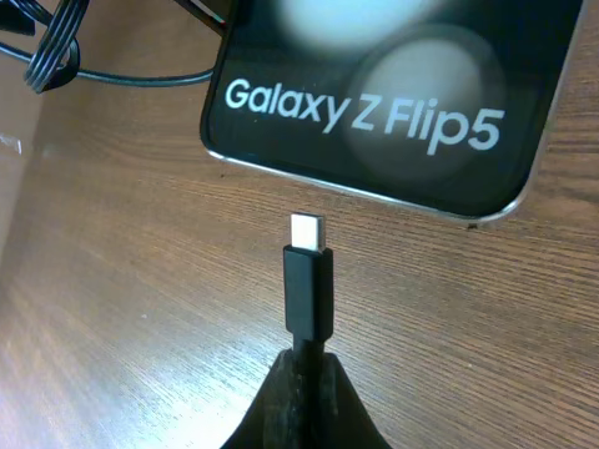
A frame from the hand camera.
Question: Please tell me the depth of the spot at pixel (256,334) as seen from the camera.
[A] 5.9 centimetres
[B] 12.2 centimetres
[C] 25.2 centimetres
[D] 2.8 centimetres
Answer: C

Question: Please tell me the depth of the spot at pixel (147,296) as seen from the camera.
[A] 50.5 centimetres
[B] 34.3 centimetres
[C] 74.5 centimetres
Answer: B

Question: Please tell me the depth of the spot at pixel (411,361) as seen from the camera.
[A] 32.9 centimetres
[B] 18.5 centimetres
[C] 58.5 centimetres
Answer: B

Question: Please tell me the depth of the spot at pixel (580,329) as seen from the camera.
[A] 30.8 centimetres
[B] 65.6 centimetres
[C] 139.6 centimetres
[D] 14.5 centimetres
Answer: D

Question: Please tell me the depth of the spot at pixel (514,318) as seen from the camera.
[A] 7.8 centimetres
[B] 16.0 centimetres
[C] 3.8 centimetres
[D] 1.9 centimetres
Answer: B

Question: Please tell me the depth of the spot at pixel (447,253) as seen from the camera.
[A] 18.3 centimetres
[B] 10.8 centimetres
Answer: A

